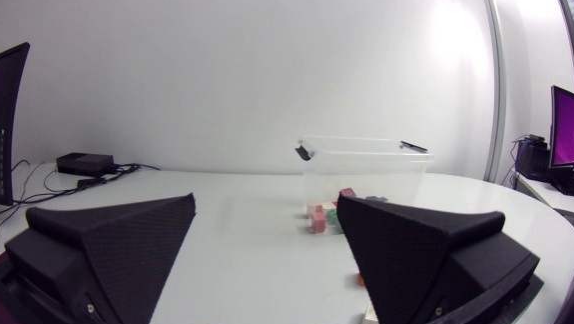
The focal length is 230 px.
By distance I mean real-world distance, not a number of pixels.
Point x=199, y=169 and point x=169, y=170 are 12.2 centimetres apart.
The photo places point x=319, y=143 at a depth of 55.0 centimetres.
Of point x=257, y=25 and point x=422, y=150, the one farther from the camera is point x=257, y=25.
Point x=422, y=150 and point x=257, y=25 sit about 65.1 centimetres from each other.
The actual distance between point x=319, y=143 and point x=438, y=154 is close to 77.7 centimetres.
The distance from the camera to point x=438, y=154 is 93.9 centimetres.
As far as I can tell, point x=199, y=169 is 78.7 centimetres from the camera.
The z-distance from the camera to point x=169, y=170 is 77.2 centimetres.
